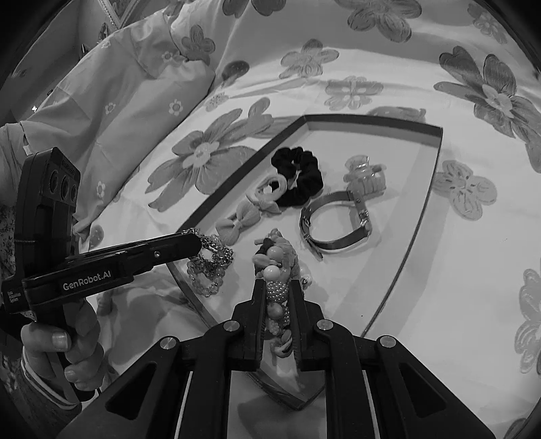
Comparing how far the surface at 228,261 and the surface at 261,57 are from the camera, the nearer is the surface at 228,261.
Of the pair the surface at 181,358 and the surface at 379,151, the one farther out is the surface at 379,151.
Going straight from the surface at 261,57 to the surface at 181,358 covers 63.0 centimeters.
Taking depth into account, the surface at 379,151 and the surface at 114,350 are 35.3 centimeters apart.
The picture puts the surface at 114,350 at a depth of 12.7 centimeters.
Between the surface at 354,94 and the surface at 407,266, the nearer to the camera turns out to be the surface at 407,266.
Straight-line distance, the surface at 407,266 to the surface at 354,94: 32.5 centimeters.
